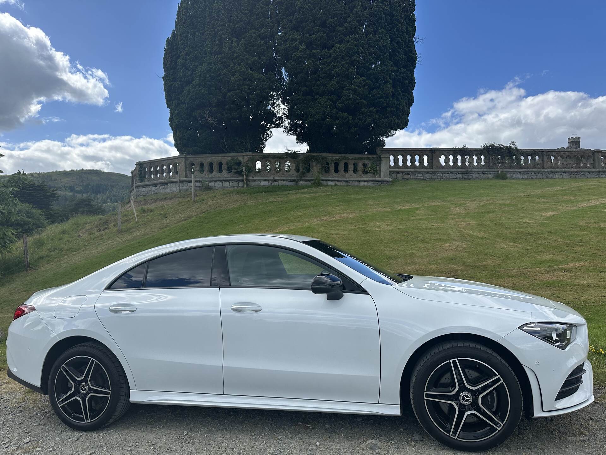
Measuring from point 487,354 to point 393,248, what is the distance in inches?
298

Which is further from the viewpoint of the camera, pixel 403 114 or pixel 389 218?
pixel 403 114

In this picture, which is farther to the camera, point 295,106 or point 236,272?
point 295,106

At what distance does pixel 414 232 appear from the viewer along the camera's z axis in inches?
445

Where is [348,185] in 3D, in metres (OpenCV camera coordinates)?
(2.41, -2.19, 20.41)

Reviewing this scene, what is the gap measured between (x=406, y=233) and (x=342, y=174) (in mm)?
9976

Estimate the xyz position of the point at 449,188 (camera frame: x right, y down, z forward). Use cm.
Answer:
(675, -178, 1791)

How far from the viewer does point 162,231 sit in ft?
48.4

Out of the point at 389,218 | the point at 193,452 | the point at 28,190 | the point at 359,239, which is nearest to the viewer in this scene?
the point at 193,452

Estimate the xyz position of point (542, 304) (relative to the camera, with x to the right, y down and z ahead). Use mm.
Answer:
(1843, 592, 2996)

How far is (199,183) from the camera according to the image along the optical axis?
20797 millimetres

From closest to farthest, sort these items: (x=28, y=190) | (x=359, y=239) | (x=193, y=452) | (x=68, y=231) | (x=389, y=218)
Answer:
(x=193, y=452) < (x=359, y=239) < (x=389, y=218) < (x=68, y=231) < (x=28, y=190)

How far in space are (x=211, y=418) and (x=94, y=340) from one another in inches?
47.6

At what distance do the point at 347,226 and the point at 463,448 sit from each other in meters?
9.52

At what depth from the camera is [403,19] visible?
2358cm

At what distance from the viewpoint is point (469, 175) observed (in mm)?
22578

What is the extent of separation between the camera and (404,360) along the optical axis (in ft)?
9.26

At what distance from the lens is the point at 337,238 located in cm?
1102

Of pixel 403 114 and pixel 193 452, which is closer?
pixel 193 452

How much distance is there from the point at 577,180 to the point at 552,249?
13.9 meters

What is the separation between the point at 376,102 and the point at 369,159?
3.29 metres

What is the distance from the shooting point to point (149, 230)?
51.9ft

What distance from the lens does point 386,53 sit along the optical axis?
2198cm
